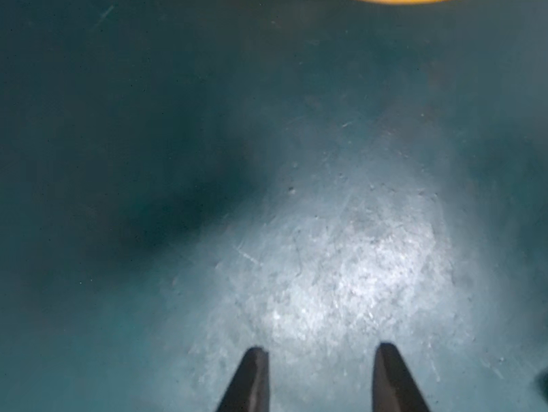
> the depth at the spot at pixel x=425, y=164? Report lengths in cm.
Approx. 14.8 cm.
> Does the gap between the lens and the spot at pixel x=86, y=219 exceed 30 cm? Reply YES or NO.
NO.
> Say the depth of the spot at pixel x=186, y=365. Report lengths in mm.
Approx. 153 mm.
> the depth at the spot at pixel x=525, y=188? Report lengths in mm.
Approx. 155 mm.
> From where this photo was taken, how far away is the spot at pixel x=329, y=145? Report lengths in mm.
Approx. 143 mm.
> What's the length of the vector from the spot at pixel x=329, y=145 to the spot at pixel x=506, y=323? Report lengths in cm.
Approx. 9.1 cm.
